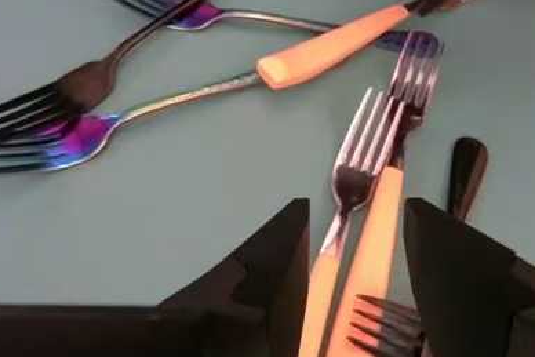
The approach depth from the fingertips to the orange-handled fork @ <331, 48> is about 0.16 m.
